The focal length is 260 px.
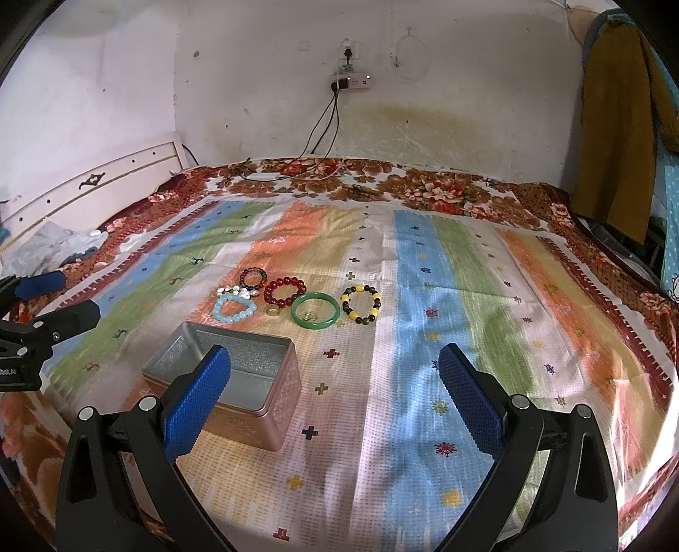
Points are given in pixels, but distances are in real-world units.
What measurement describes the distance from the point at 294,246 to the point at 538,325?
522 mm

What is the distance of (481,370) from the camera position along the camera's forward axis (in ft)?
0.959

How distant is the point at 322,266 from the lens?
48.9 centimetres

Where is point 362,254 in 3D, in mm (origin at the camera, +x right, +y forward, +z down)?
(50, 536, -49)

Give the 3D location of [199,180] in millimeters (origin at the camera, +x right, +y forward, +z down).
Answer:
(-646, 1028, -453)

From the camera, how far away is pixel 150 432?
4.9 centimetres

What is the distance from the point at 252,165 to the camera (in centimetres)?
112.5

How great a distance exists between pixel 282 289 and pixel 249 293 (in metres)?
0.057

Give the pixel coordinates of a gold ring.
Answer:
(272, 311)

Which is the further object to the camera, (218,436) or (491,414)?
(218,436)

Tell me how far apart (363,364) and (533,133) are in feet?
4.178

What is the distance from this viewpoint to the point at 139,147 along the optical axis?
0.872m

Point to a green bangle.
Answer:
(315, 315)

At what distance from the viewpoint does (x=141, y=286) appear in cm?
42.3

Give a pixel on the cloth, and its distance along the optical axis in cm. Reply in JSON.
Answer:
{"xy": [424, 297], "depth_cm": 42.5}

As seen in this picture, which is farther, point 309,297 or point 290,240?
point 290,240

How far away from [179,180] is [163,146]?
11.07 inches

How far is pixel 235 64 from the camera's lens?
0.882 m

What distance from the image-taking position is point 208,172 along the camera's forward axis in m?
1.092

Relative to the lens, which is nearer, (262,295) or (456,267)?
(262,295)
